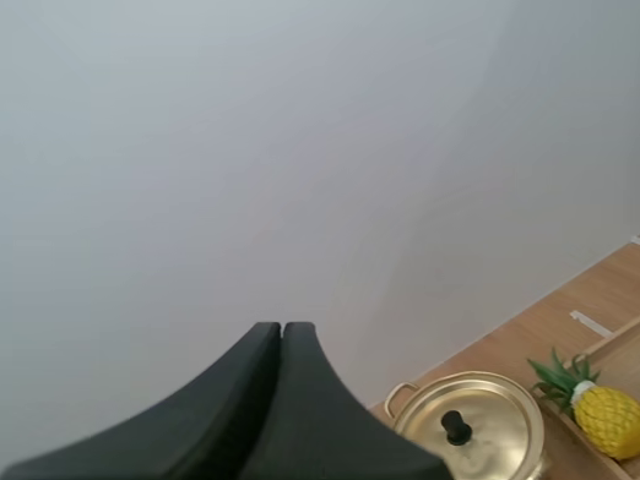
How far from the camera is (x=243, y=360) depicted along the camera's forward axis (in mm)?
99

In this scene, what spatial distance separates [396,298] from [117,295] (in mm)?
363

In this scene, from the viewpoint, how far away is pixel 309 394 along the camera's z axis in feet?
0.28

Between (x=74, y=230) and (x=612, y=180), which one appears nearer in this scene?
(x=74, y=230)

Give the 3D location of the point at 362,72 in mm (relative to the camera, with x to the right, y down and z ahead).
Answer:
(50, -199, 559)

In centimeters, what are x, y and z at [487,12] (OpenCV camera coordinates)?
(20.6, -28.1, 56.8)

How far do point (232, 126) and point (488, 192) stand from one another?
353 mm

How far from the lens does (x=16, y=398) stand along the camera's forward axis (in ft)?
1.97

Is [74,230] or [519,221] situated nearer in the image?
[74,230]

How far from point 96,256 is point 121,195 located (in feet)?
0.27

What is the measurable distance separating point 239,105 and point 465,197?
321 millimetres

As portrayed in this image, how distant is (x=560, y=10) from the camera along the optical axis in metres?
0.59

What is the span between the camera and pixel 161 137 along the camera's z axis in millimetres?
537

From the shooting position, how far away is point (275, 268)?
2.027 feet

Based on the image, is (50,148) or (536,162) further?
(536,162)

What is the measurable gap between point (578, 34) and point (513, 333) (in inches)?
16.53

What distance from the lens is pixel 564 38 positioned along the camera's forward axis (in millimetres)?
599

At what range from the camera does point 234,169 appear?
1.857ft

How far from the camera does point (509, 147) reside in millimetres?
632

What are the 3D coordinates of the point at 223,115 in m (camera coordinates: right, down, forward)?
(-0.110, -0.142, 0.543)

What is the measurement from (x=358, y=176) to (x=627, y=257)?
43.2 cm
